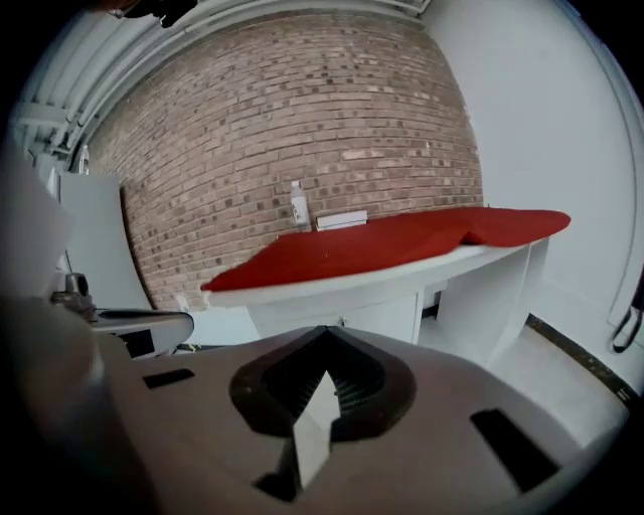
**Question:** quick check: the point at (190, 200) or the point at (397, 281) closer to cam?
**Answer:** the point at (397, 281)

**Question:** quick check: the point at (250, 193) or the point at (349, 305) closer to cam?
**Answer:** the point at (349, 305)

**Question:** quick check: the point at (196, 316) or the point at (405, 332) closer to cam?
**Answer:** the point at (405, 332)

